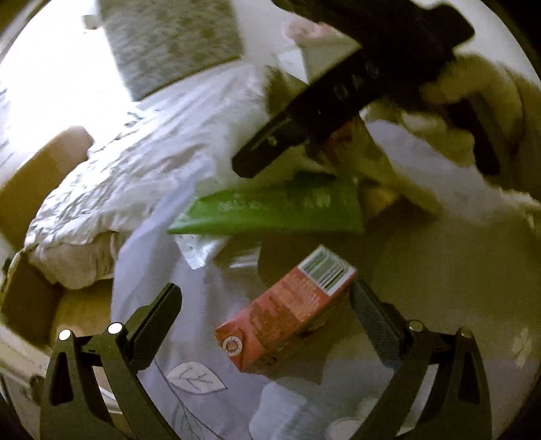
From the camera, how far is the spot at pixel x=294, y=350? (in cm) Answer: 12cm.
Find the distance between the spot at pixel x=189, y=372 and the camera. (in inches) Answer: 5in.
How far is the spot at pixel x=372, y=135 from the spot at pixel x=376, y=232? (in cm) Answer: 21cm.
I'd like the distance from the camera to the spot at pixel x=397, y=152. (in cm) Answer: 26cm.
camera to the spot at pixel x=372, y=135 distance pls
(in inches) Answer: 12in.
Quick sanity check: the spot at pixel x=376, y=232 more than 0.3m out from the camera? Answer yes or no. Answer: No.
